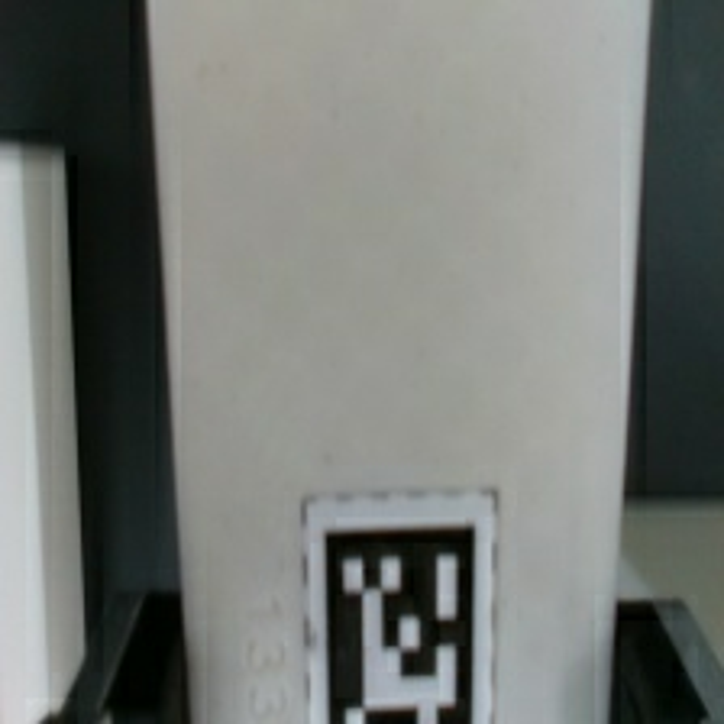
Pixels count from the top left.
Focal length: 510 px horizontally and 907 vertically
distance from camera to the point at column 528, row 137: 6.3 cm
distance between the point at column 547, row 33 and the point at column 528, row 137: 0.7 cm
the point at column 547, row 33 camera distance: 6.2 cm
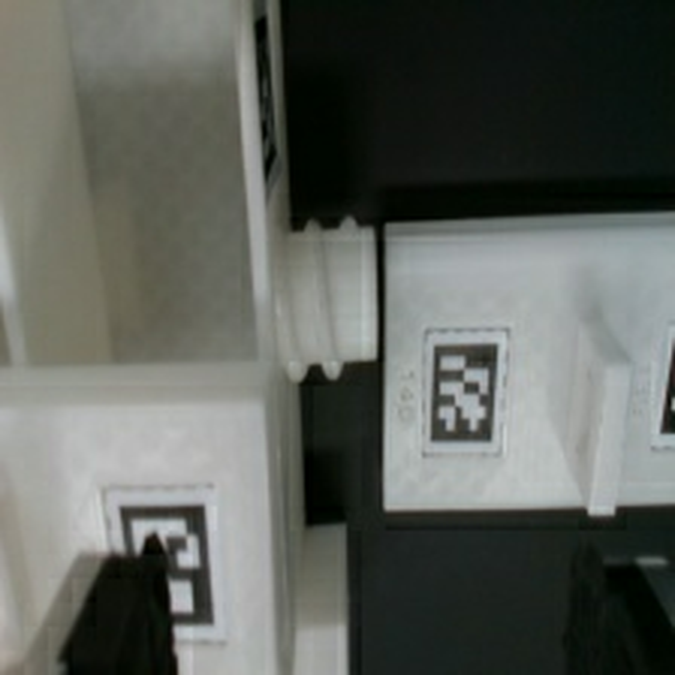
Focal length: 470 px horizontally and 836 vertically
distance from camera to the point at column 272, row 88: 12.3 cm
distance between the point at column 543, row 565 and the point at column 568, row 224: 7.8 cm
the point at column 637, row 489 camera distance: 15.8 cm
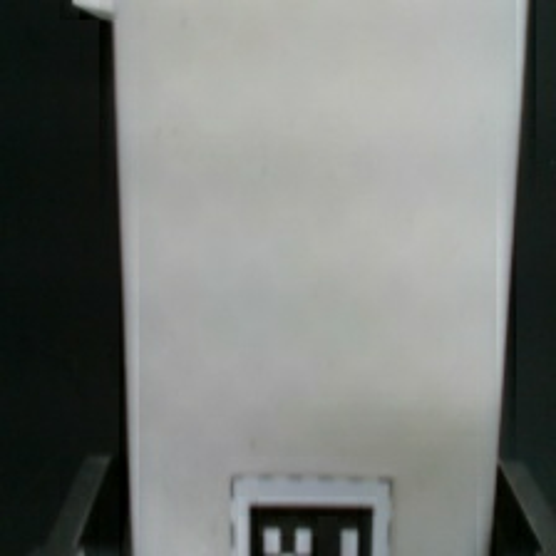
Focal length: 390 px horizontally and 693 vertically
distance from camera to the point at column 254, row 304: 6.4 cm
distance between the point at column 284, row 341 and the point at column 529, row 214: 21.3 cm
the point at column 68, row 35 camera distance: 21.8 cm
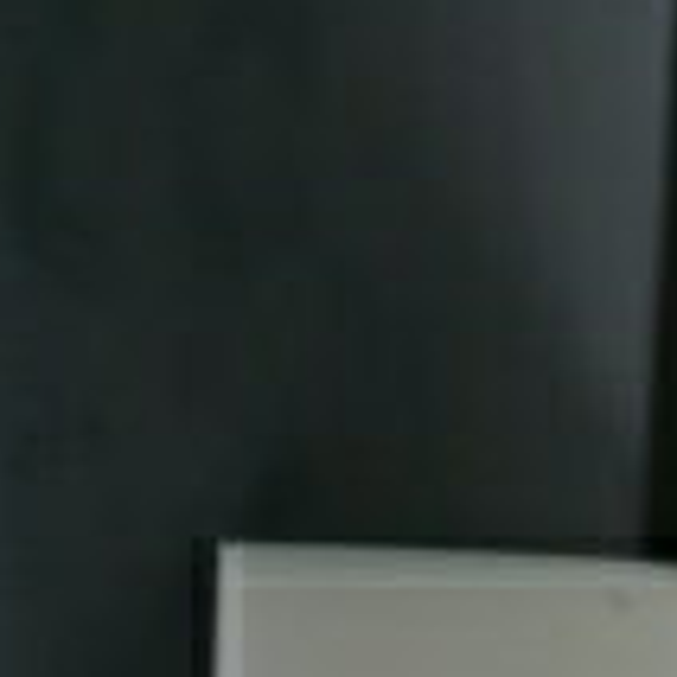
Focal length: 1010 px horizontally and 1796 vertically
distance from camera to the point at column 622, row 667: 20.3 cm
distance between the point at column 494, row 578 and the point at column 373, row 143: 6.3 cm
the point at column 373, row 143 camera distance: 23.2 cm
